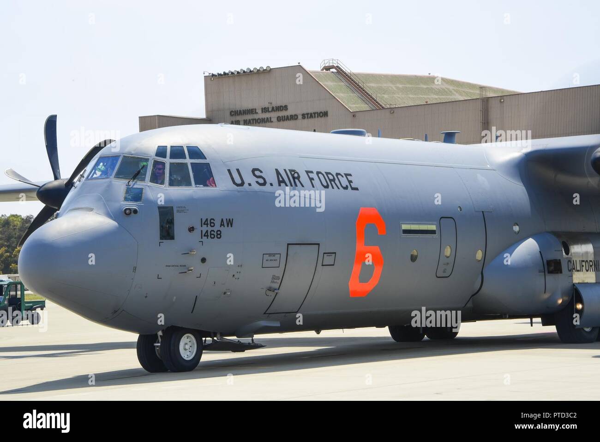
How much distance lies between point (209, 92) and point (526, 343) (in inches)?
1967

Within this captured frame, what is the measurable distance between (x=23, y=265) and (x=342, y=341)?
11557 millimetres

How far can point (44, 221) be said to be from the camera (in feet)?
80.3

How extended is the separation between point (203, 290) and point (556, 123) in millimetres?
35389

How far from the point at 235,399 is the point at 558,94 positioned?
3944cm

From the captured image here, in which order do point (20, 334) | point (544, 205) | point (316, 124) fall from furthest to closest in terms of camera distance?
1. point (316, 124)
2. point (20, 334)
3. point (544, 205)

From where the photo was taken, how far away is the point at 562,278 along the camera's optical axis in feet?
65.5

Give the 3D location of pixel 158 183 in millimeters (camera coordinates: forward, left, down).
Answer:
(14727, 2517, -669)

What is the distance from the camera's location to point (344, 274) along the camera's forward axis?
54.9ft

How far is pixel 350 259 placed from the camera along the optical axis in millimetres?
16797

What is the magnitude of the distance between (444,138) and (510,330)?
25.4ft

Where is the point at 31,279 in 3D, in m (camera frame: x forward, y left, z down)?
(13.81, 4.48, 0.97)

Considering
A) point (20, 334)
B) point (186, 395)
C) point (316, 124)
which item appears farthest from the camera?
point (316, 124)

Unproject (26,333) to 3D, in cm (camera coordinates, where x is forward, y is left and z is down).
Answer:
(3123, 1032, 422)

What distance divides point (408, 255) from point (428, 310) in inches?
68.4

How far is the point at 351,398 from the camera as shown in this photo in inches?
428

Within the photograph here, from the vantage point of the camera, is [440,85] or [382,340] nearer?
[382,340]

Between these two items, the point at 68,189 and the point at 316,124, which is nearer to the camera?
the point at 68,189

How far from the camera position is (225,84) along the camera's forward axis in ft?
218

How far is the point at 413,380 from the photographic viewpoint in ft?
42.3

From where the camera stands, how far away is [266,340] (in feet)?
81.4

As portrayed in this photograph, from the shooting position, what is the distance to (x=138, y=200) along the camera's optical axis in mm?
14398
